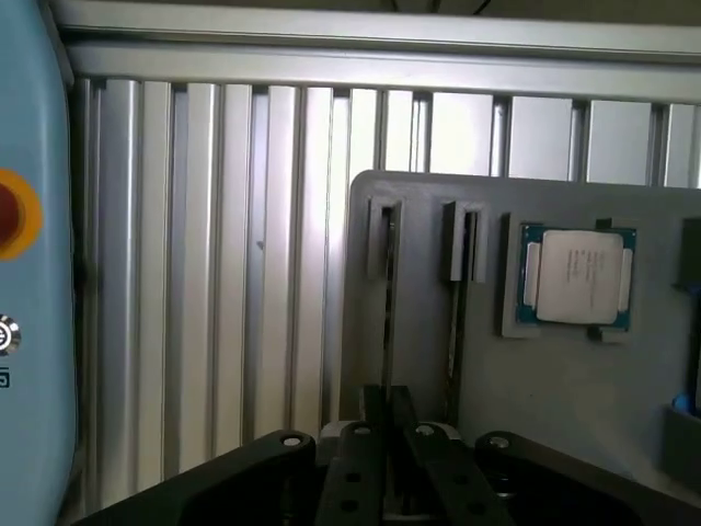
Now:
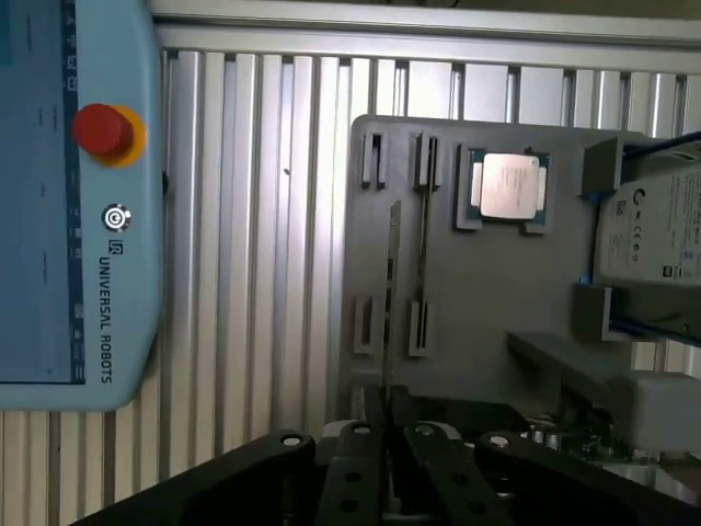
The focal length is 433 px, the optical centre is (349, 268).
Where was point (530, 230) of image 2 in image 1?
[608, 339]
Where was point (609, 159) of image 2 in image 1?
out of view
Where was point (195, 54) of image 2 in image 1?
[130, 83]
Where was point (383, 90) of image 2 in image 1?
[396, 132]
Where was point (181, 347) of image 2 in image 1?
[114, 491]
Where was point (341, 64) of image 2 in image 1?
[336, 95]
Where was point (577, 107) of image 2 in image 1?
[670, 155]
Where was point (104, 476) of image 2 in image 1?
out of view
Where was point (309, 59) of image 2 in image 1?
[291, 90]
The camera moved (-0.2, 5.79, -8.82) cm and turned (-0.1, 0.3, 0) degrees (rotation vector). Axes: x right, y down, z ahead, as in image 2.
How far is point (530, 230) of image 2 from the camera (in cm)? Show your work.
In image 1: (608, 339)
Lens distortion: small
Corrected for the turn = (608, 339) rotated by (0.1, -0.3, 0) degrees = (605, 338)
Shift in y = 338 − 230 = 108 px
Pixels from centre = 338 − 268 = 70 px
Depth = (focal length × move down − pixels from centre × move ahead) ÷ shift = (433 × 5.79 − 70 × (-8.82)) ÷ 108 = (2507.07 − (-617.4)) ÷ 108 = 3124.47 ÷ 108 = 28.9 cm
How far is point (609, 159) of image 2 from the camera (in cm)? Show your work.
In image 1: out of view, so can't triangulate
Depth ≈ 26.7 cm
